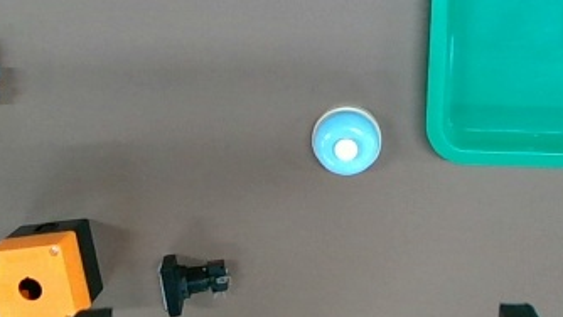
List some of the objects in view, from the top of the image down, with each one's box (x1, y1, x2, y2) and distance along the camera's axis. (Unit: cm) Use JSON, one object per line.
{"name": "black plastic part", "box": [8, 219, 103, 300], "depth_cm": 62.2}
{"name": "black plastic part", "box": [160, 255, 229, 317], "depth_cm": 61.3}

